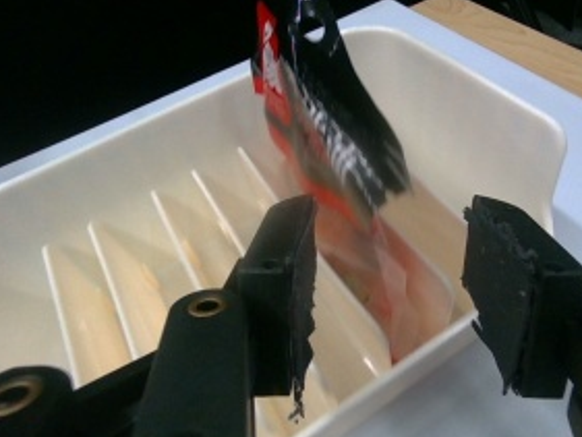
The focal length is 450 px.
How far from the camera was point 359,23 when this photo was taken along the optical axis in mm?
407

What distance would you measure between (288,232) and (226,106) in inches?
5.54

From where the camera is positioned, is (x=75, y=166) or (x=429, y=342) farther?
(x=75, y=166)

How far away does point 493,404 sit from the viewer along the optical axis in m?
0.184

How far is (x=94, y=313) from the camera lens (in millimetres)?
226

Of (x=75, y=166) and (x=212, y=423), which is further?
(x=75, y=166)

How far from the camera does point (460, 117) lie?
7.66 inches

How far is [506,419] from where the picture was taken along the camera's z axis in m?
0.179

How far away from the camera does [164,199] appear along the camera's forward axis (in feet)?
0.748

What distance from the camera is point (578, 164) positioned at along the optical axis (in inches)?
9.95

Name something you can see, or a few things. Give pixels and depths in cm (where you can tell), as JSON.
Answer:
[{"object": "tray", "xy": [65, 201], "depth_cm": 20.8}, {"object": "packet", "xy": [330, 121]}]

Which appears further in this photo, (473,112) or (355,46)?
(355,46)

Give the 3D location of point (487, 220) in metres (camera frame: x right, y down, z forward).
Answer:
(0.041, 0.000, 0.090)

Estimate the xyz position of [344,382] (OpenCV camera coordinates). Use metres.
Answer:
(0.024, 0.073, 0.199)

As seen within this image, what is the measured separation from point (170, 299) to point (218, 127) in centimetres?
9.7

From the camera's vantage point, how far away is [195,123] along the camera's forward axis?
214mm

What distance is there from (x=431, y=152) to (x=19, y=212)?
18.7 centimetres

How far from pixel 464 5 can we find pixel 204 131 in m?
0.351
